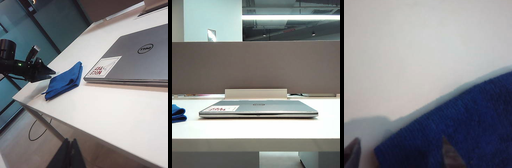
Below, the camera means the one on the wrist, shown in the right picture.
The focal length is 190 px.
(1) aim check on the rag near (x=481, y=123), tolerance 40 mm
Return a boolean.
Solution: false
